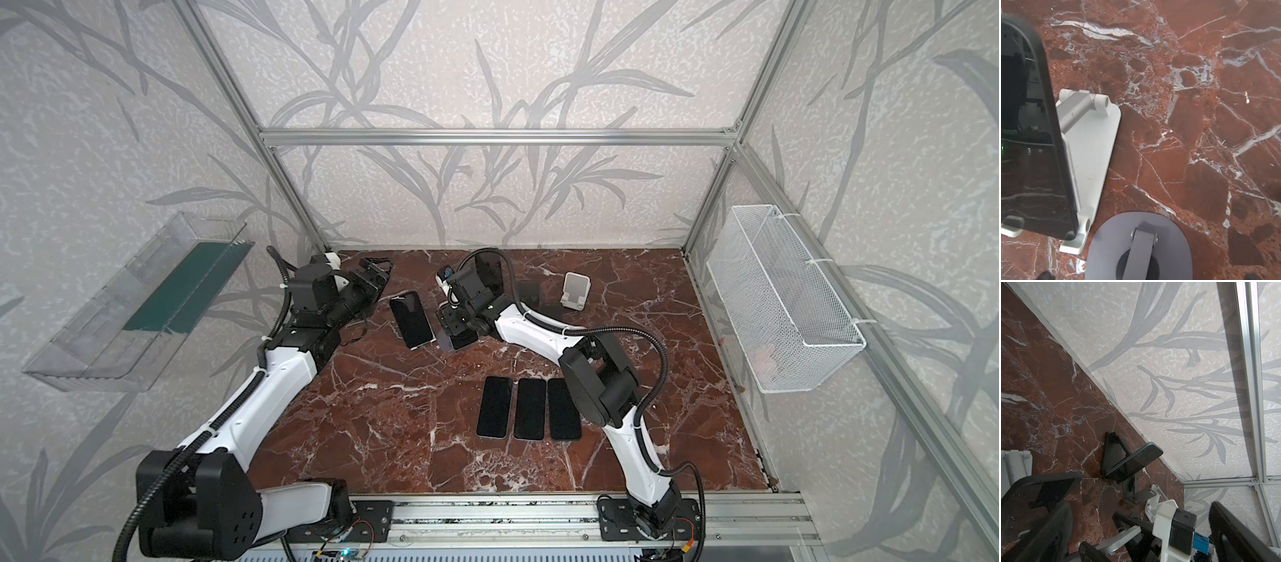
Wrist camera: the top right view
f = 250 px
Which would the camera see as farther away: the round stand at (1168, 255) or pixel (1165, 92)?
pixel (1165, 92)

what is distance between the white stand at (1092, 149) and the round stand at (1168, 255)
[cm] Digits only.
10

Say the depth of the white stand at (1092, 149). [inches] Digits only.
9

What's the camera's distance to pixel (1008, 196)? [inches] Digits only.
7

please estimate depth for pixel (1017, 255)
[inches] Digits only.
8

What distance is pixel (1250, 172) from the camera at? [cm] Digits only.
21

